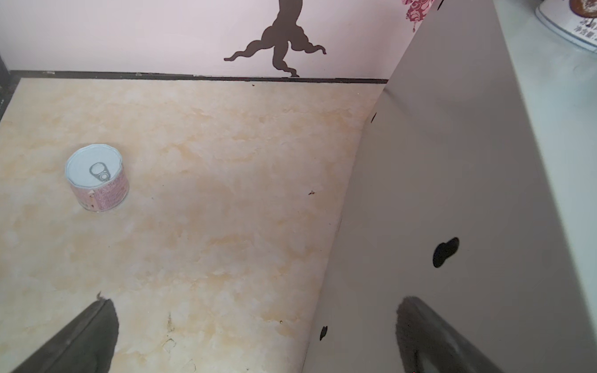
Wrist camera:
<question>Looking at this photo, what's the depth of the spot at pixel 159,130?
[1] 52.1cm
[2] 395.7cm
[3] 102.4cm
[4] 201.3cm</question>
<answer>[1]</answer>
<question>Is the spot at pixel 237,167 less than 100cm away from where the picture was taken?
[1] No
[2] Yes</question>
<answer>[2]</answer>
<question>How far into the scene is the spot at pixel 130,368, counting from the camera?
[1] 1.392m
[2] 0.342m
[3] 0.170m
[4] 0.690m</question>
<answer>[2]</answer>
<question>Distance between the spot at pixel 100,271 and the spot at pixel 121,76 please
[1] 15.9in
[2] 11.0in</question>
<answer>[1]</answer>
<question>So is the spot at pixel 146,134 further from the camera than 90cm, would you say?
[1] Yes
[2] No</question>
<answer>[2]</answer>
